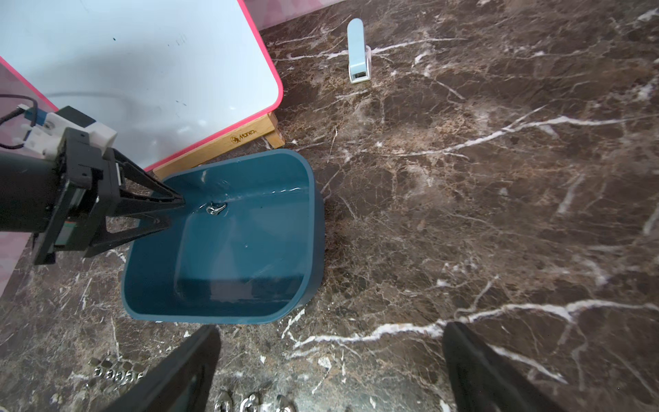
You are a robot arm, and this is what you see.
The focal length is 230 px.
Question: Check whether the end effector's approach axis comes within 4.4 centimeters of the wooden stand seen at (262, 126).
Answer: No

Question: What lateral offset do the fingertips have to make up to be aligned with the whiteboard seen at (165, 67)? A rough figure will do.
Answer: Left: 19 centimeters

Question: How far is the wooden stand from me, looking through this camera? A rough figure will do.
Answer: 29 centimeters

Question: Is the gripper going to be short of the whiteboard even after moving 53 centimeters in the direction it points?
Answer: No

